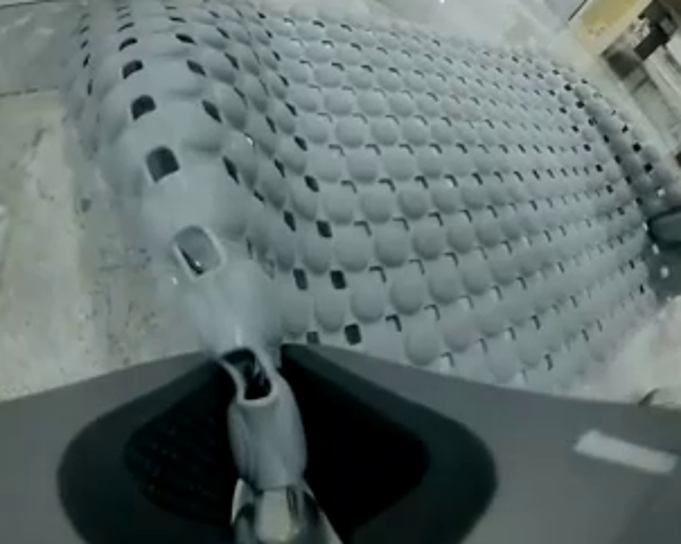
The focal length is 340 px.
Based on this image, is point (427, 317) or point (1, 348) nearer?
point (1, 348)

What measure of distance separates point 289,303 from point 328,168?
9.5cm

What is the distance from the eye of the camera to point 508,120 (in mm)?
308

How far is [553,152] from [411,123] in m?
0.19

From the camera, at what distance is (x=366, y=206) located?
205 millimetres

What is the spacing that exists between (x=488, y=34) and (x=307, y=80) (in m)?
0.33

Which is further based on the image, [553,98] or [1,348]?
[553,98]

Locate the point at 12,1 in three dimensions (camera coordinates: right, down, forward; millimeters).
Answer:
(-245, -193, 126)

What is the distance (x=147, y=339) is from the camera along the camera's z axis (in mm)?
137

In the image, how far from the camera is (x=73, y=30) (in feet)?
0.48

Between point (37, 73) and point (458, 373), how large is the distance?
1.033 ft

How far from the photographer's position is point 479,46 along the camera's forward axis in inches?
13.65

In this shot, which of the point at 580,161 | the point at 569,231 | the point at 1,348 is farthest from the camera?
the point at 580,161

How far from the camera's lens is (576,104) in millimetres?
407

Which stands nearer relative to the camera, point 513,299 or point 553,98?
point 513,299

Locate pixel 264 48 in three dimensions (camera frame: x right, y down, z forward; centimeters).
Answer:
(-5.1, -16.1, 20.7)

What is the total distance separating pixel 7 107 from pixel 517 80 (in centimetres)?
49.1

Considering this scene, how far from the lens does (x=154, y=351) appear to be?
0.448ft

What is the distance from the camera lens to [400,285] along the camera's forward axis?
0.20 m

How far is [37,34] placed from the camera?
0.14 m

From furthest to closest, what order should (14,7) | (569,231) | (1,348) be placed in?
1. (569,231)
2. (14,7)
3. (1,348)

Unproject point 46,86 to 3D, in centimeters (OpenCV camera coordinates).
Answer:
(-17.6, -10.3, 13.4)

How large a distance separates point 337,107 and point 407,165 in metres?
0.06
